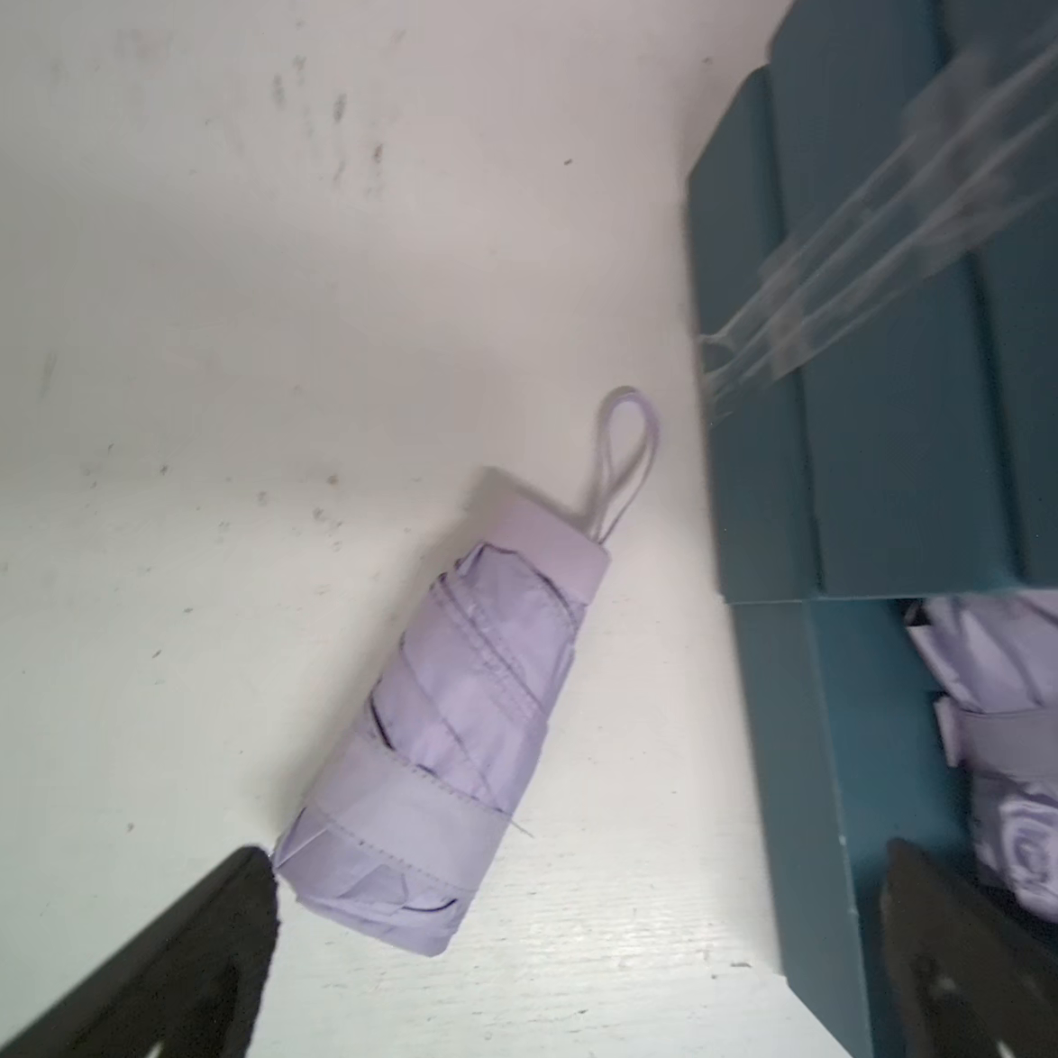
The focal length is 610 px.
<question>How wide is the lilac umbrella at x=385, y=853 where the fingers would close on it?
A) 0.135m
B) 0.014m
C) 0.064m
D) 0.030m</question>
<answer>C)</answer>
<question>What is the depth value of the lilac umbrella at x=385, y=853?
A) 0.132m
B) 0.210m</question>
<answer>B)</answer>
